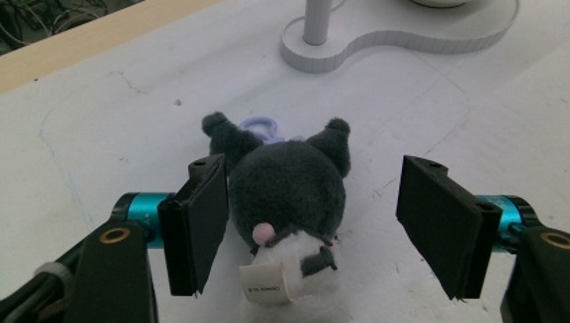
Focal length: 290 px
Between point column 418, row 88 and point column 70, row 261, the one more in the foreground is point column 70, row 261.
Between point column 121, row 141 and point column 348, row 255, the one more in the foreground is point column 348, row 255.
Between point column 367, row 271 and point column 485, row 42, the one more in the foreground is point column 367, row 271.
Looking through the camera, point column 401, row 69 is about 0.249 m away.
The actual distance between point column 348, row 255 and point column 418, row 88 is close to 0.152 m.
